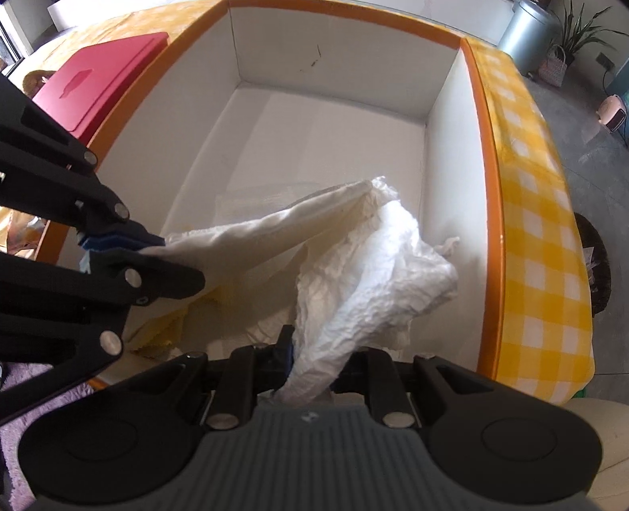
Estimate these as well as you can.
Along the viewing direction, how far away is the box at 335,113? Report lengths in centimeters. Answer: 27.6 centimeters.
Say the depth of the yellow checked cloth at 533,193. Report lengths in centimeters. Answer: 26.5 centimeters.
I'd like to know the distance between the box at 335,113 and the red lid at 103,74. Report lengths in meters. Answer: 0.216 meters.
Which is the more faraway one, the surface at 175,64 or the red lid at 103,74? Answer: The surface at 175,64.
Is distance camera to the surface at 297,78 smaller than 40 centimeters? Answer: Yep.
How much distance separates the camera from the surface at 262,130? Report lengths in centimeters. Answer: 26.4 centimeters.
